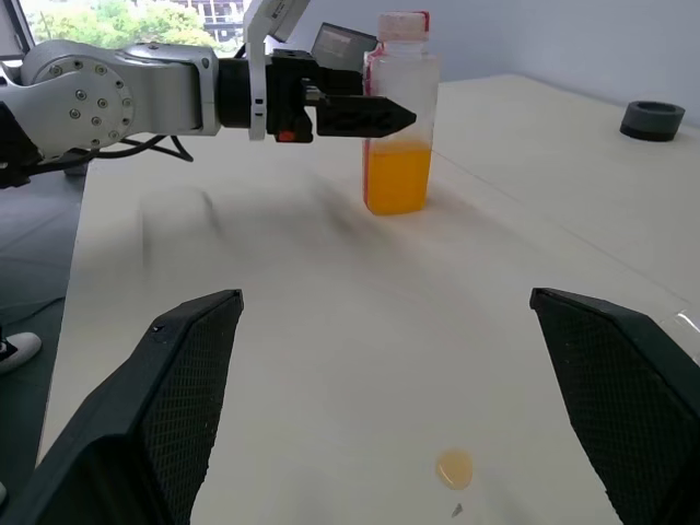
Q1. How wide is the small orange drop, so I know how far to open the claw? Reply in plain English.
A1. The small orange drop is approximately 17 mm in width.

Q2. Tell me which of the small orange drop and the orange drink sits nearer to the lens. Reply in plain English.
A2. Weighing the small orange drop against the orange drink for camera distance, the nearer is the small orange drop.

